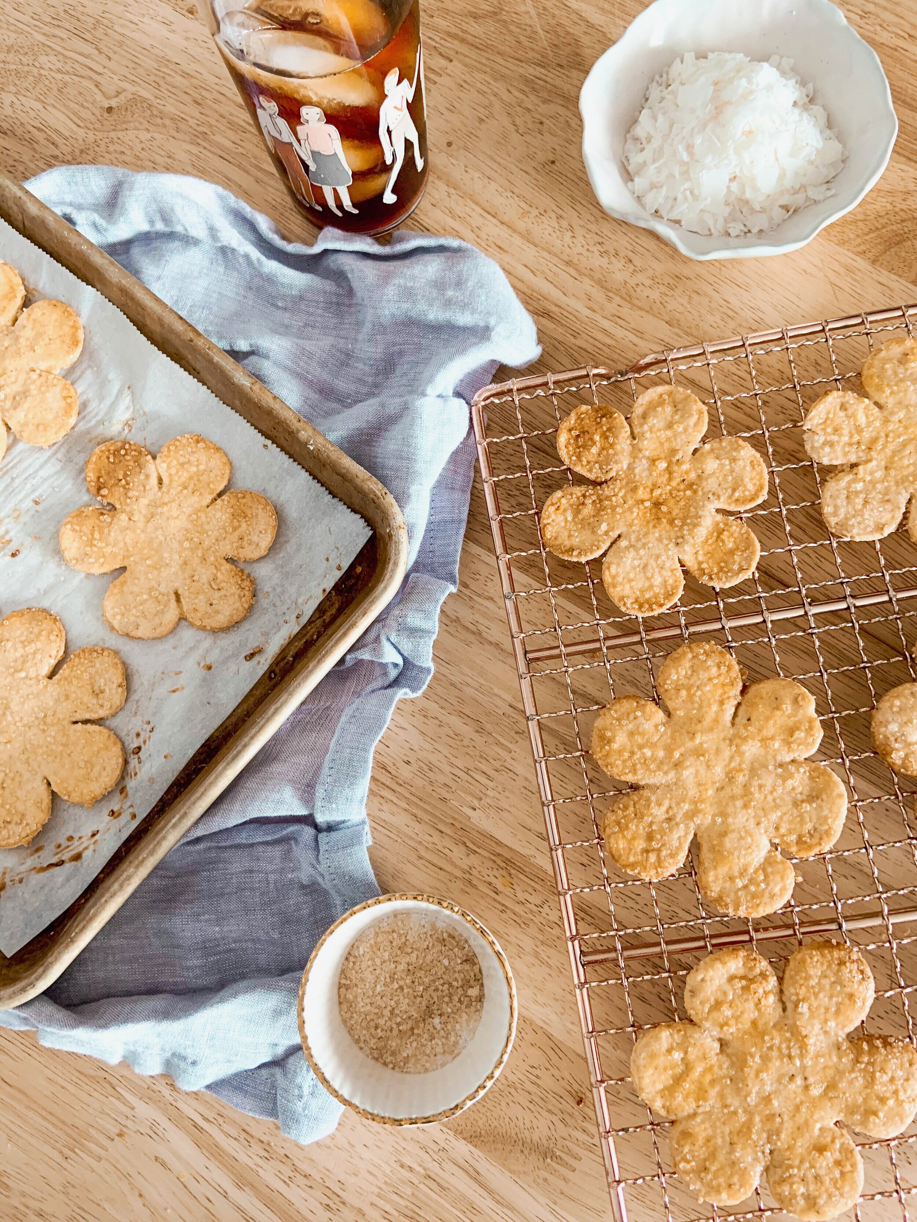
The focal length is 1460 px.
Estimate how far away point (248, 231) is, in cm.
53.1
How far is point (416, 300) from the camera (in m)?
0.511
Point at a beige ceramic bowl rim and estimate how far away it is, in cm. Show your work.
Position in the image: (509, 987)
Endpoints: (401, 1125), (430, 897)
Size in pixels = √((430 − 401)² + (1125 − 897)²) = 230 px
True size ≈ 7.2 cm
Depth = focal length × true size / size in pixels = 1460 × 7.2 / 230 = 45.7 cm
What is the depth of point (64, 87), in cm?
54.7
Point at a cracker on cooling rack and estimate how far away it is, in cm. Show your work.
Position in the image: (718, 781)
Endpoints: (657, 681), (791, 891)
Size in pixels = √((791 − 657)² + (891 − 681)²) = 249 px
True size ≈ 7.9 cm
Depth = focal length × true size / size in pixels = 1460 × 7.9 / 249 = 46.3 cm
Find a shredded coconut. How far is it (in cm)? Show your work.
Position in the image: (731, 144)
Endpoints: (624, 147), (841, 147)
Size in pixels = 841 − 624 = 217 px
True size ≈ 7.3 cm
Depth = focal length × true size / size in pixels = 1460 × 7.3 / 217 = 49.1 cm
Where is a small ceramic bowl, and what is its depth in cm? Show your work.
Position in the image: (373, 1075)
Endpoints: (314, 951), (483, 1090)
Size in pixels = √((483 − 314)² + (1090 − 951)²) = 219 px
True size ≈ 7.0 cm
Depth = focal length × true size / size in pixels = 1460 × 7.0 / 219 = 46.7 cm
